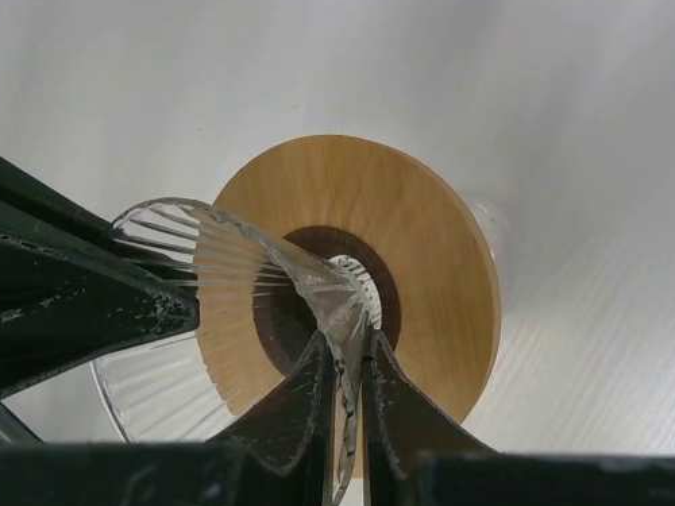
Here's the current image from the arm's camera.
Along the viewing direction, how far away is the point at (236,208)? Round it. 0.20 metres
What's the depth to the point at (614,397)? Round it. 0.27 metres
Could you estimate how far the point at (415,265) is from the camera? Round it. 0.17 metres
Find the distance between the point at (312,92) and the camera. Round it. 0.34 metres
